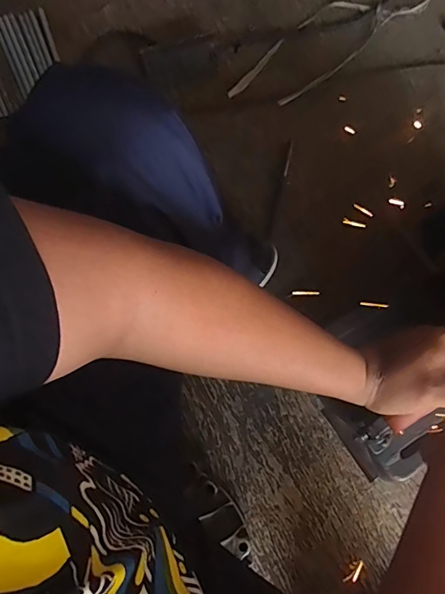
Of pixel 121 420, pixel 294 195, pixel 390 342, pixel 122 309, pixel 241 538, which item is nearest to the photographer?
pixel 122 309

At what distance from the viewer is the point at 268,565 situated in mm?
649

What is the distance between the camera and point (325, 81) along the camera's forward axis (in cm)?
87.1

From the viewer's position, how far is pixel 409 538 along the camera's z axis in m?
0.344

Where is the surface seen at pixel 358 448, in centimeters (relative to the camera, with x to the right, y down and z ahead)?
(18.7, 20.8, 59.1)

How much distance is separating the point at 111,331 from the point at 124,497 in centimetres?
10.8

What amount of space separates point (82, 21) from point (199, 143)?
38.0 centimetres

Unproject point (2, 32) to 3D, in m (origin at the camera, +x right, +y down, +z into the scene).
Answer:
(-0.401, -0.482, 0.936)

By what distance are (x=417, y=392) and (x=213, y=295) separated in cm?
18.7

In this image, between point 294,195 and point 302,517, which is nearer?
point 302,517

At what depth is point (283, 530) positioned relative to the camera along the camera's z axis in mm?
664

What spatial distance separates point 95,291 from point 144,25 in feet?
2.882

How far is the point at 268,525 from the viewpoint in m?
0.668

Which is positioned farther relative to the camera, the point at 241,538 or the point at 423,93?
the point at 423,93

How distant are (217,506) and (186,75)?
721mm

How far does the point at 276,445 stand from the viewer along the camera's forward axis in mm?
705

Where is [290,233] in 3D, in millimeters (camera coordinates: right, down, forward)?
(126, -113, 841)

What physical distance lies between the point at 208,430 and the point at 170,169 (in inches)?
19.42

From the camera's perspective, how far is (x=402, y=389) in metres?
0.351

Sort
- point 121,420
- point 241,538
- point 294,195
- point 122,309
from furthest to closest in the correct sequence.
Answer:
point 294,195 > point 241,538 > point 121,420 > point 122,309

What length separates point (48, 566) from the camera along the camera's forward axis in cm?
16.2

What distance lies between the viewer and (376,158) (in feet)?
2.764

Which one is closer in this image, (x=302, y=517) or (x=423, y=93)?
(x=302, y=517)
